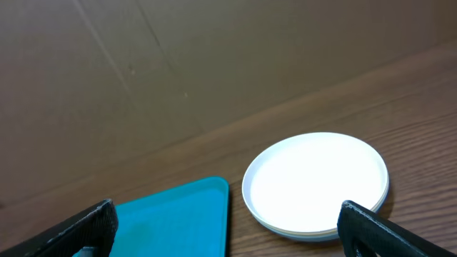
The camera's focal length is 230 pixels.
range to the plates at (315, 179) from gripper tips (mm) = 274
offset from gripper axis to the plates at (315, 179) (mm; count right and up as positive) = (128, -135)
